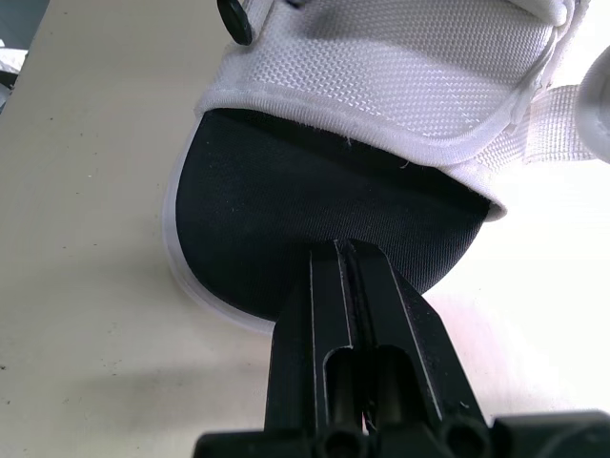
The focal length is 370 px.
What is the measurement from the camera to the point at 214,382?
107 mm

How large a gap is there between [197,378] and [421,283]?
0.227 feet

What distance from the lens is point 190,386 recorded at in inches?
4.15

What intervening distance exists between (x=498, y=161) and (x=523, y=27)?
37 millimetres

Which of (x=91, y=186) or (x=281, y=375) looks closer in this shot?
(x=281, y=375)

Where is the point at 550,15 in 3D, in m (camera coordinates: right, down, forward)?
(0.067, -0.058, 0.101)

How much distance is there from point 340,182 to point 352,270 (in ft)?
0.098

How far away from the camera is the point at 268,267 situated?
99 millimetres

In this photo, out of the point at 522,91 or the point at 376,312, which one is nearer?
the point at 376,312

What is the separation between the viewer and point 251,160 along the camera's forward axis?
0.332 ft

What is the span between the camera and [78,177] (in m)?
0.115

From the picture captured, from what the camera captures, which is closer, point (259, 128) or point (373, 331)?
point (373, 331)

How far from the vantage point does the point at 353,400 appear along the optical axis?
5.8cm

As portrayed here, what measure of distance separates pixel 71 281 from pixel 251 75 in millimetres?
77

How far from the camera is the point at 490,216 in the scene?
0.112 metres

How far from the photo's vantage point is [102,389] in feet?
0.331

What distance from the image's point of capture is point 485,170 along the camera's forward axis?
0.322ft

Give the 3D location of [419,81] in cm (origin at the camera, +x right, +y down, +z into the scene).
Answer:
(2.8, -3.7, 9.3)

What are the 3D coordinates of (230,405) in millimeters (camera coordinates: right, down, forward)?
(-22, 51, 106)

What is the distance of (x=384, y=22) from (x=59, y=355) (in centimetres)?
12.2
